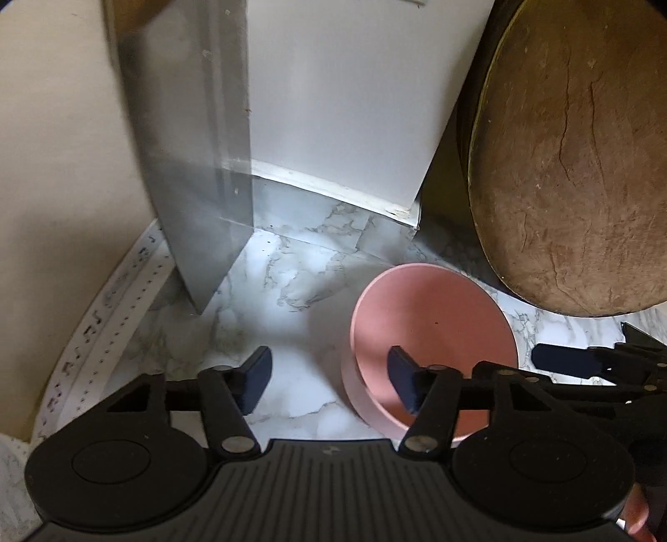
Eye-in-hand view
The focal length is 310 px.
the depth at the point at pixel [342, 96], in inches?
Approx. 6.8 inches.
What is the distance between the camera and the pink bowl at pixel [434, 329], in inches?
Approx. 9.2 inches.
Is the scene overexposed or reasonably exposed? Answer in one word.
Reasonably
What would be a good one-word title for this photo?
Reaching
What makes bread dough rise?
Gas produced by yeast
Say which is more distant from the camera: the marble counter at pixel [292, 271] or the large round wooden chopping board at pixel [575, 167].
The marble counter.
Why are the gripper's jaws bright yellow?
They aren't; they're black.
